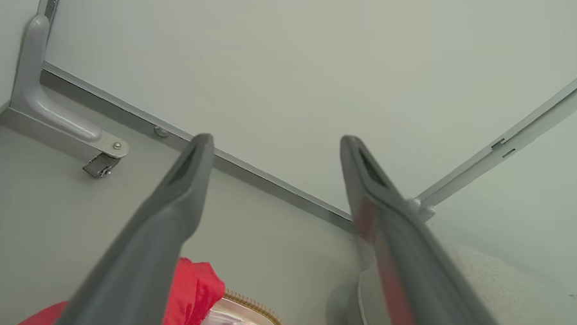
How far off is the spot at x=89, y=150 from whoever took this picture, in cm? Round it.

62 centimetres

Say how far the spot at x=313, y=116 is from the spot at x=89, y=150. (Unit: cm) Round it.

48 centimetres

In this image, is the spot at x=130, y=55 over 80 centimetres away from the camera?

Nope

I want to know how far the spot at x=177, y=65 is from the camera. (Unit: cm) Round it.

60 centimetres

